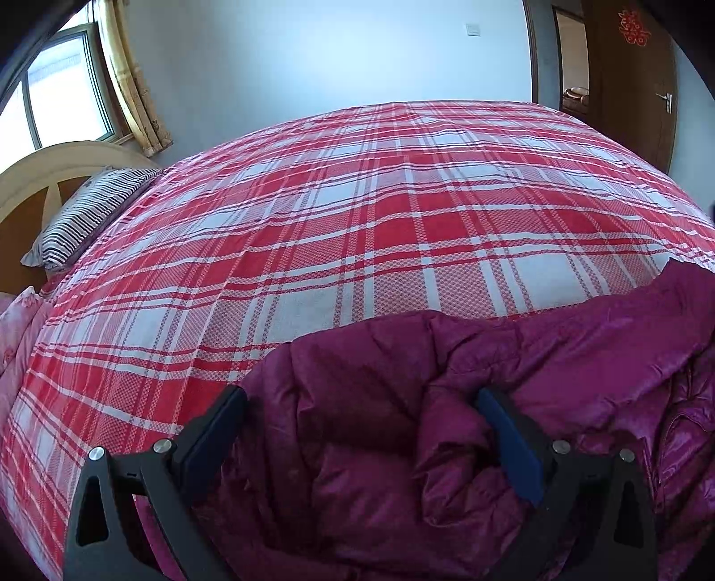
Can you tell how far the puffer jacket at <559, 358> is from the camera (inches)?
Approximately 3.7in.
Depth to the red plaid bedspread at <358, 214>, please. Measure in inches.
9.0in or so.
What is the depth value of the surface at <276, 98> (inches)?
I'd estimate 53.4in.
what's the real distance the red plaid bedspread at <358, 214> to the puffer jacket at <559, 358>
Measure in inches.
7.5in
How far away does the surface at <369, 500> sit from the point where this was shot (inches)?
Maybe 2.9in.
Estimate, in the real 3D scene, the distance from the surface at <405, 503> to the surface at <288, 331>. Measure in inches.
Best guess: 4.6in.
Based on this photo, what's the distance between the surface at <223, 113> and the surface at <574, 229> (inches)?
Best guess: 82.3in.
